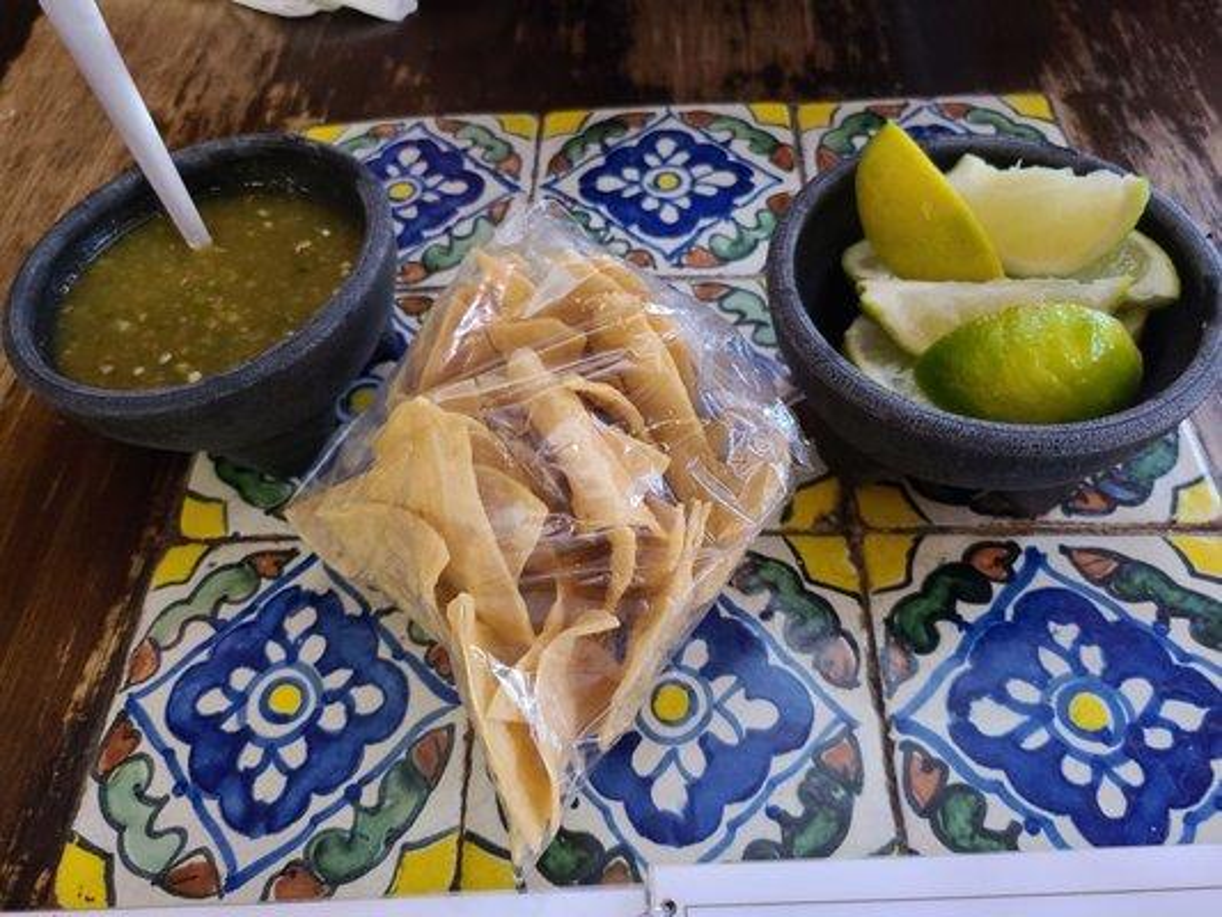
To fit around the bowl of lime wedges @ (993, 312), the fingers should spread 11.9 centimetres.
The span of the black molcajete bowl @ (966, 441) from edge to edge is 11.2 centimetres.
Seen from the camera, the black molcajete bowl @ (966, 441) lies at a depth of 38.6 centimetres.
Based on the photo, the length of the citrus wedge @ (970, 301) is estimated at 7.0 centimetres.
